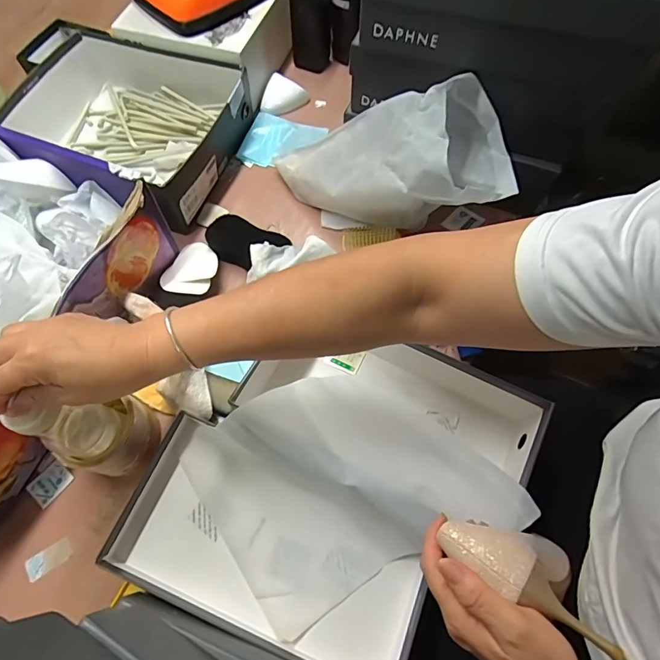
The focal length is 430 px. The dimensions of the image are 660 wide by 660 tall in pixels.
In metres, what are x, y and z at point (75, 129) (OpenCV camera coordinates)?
(-0.435, -0.342, 0.729)

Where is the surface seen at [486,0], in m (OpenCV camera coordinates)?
(0.151, -0.319, 0.432)

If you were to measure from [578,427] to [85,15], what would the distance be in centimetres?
118.0

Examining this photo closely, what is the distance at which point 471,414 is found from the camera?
1.707ft

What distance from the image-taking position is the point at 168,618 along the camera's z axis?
0.367m

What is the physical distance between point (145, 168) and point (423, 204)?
0.440 metres

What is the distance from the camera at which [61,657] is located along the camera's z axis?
0.238m

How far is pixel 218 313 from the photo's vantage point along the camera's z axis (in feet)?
1.058

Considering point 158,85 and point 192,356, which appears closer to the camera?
point 192,356

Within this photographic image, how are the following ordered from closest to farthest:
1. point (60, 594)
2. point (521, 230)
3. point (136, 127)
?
1. point (521, 230)
2. point (60, 594)
3. point (136, 127)

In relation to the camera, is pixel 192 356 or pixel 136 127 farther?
pixel 136 127

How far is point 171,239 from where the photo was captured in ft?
1.929

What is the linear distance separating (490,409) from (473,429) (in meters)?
0.032

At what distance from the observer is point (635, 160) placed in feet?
2.987

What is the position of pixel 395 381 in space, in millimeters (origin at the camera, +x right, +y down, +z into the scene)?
(81, 65, 538)

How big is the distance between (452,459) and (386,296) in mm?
202

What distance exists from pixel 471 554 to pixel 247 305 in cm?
24.1

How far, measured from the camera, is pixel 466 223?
652mm

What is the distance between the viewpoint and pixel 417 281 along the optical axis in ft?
0.995

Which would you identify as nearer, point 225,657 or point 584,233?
point 584,233

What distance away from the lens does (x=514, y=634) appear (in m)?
0.279

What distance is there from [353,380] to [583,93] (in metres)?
0.408

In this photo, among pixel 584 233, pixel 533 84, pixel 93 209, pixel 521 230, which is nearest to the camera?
pixel 584 233
